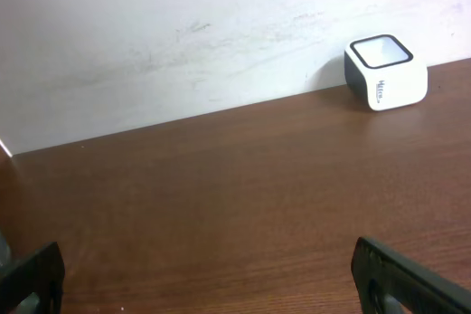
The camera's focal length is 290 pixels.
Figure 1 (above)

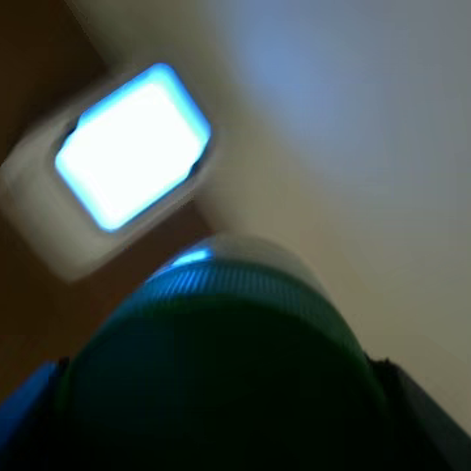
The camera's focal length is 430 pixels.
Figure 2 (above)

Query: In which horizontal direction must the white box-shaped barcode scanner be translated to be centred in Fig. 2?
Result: right
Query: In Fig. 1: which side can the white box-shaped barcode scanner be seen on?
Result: right
